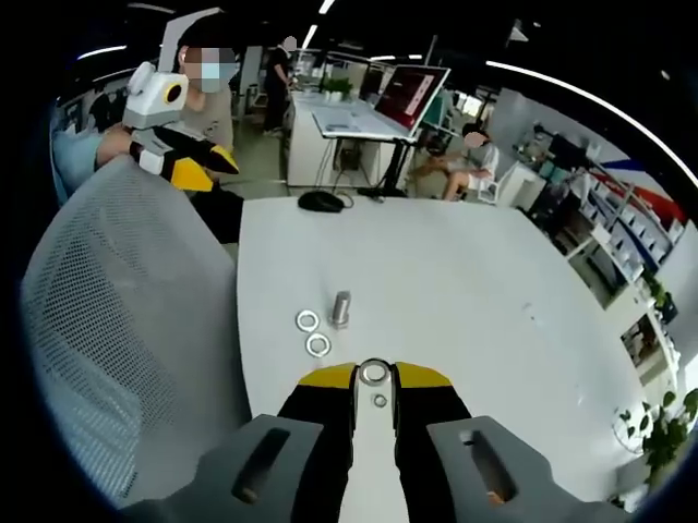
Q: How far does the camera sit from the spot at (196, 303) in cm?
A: 25.0
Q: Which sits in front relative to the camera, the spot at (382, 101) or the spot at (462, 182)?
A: spot at (382, 101)
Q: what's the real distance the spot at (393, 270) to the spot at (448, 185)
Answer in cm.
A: 193.9
